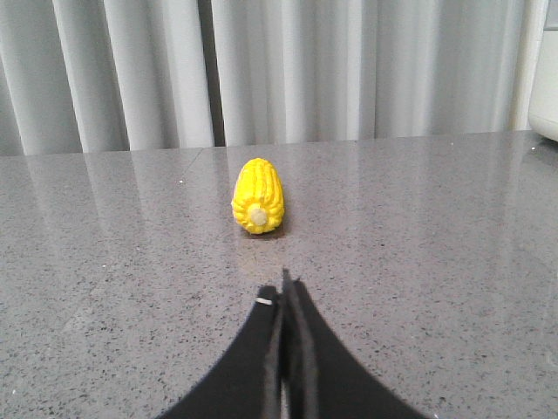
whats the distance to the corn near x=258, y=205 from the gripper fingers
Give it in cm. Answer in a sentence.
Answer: I'd put it at 27.4 cm.
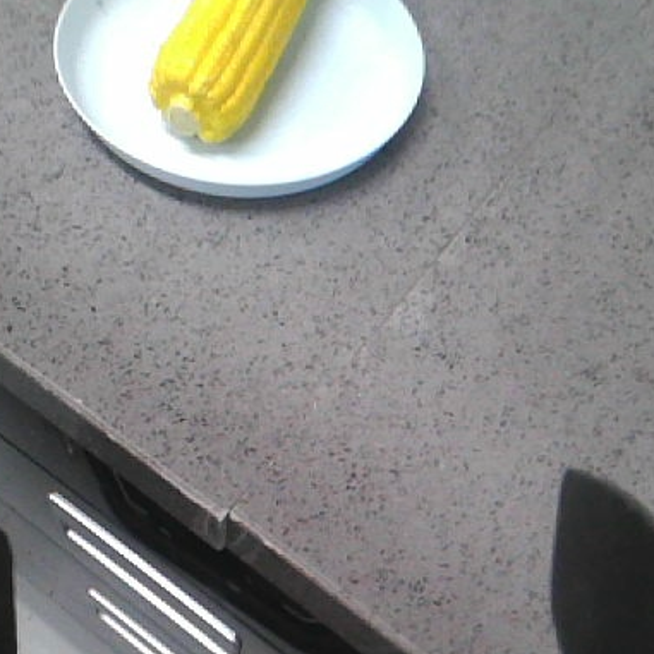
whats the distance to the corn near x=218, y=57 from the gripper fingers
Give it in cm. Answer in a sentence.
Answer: I'd put it at 30.6 cm.
